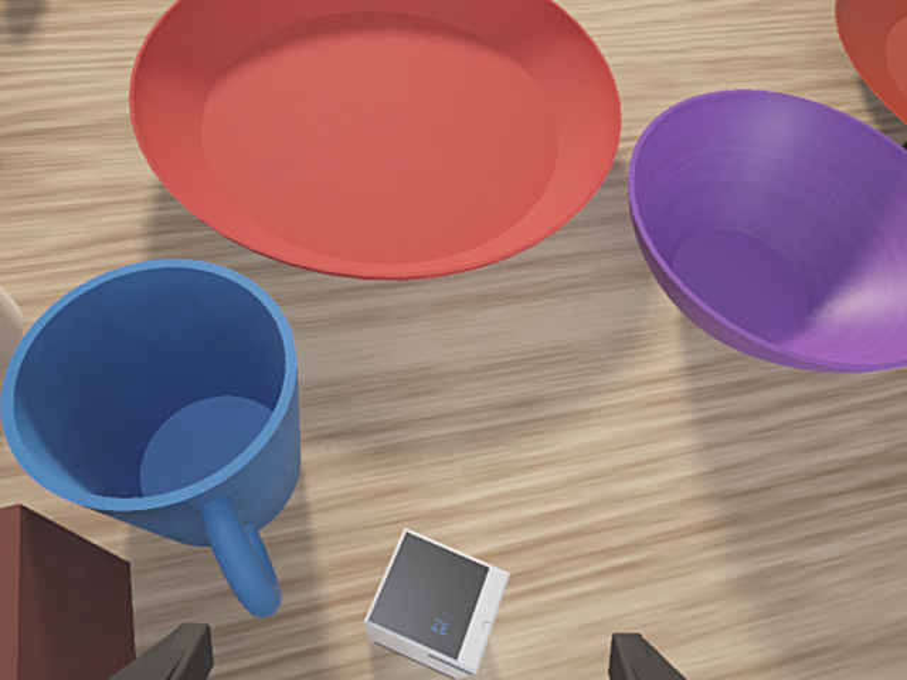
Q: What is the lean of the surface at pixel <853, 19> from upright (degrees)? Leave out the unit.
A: 69
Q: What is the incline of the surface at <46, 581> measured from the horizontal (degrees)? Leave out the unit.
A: 90
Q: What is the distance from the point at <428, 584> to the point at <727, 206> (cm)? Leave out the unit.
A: 25.7
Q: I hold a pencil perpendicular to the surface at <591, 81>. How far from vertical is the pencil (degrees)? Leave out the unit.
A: 53
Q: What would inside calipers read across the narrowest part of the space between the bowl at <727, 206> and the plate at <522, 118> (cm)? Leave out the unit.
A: 1.9
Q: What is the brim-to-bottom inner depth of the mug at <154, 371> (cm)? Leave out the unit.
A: 8.4
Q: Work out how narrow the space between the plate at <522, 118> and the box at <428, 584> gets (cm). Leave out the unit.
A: 11.3
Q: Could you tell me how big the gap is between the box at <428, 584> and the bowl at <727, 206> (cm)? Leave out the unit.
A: 12.6
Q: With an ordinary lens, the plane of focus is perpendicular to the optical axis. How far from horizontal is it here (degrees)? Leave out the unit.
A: 30
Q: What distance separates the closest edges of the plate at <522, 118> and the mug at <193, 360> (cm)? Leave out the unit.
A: 4.5
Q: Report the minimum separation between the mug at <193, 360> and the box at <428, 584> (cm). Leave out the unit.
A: 2.7
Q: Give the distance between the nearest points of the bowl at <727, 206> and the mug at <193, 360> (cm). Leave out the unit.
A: 14.5
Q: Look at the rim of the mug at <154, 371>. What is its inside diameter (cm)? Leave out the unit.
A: 7.5
